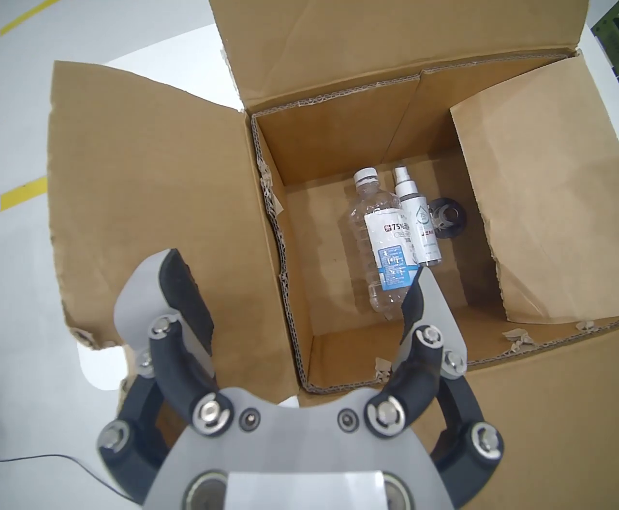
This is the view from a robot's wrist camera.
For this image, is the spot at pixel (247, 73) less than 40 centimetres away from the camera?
yes
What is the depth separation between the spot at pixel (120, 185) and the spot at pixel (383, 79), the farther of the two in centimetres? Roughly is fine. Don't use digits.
six centimetres
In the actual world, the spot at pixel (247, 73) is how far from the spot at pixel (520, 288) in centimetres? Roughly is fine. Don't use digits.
twenty-nine centimetres
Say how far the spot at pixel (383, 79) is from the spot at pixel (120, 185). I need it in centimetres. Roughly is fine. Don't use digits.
twenty-one centimetres
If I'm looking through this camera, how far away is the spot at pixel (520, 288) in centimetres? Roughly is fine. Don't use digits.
nineteen centimetres
